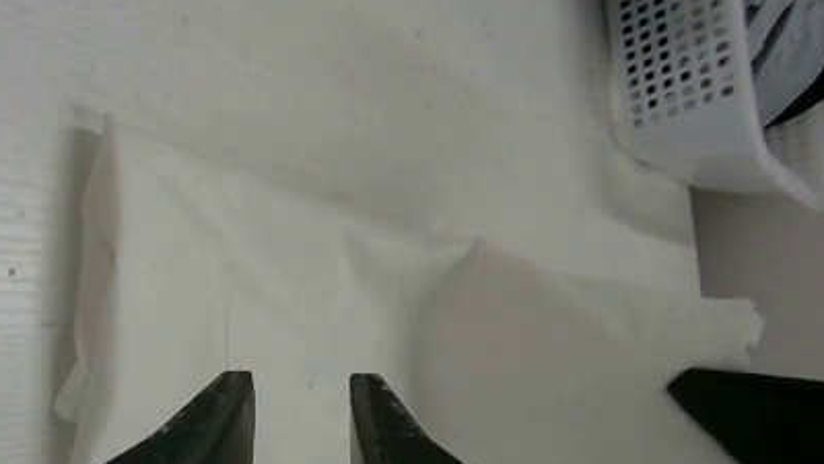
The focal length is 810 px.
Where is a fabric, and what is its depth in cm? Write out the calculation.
Pixel: (239, 275)
Edge pixels: (78, 298), (667, 399)
Apparent size = sqrt((667 - 78)**2 + (399 - 298)**2) = 598 px
Real size ~ 22.0 cm
Depth = focal length * real size / apparent size = 810 * 22.0 / 598 = 29.8 cm
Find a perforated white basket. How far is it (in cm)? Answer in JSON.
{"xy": [682, 85], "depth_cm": 56.5}
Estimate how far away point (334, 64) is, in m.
0.376
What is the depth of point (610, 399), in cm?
31.9
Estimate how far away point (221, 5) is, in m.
0.329
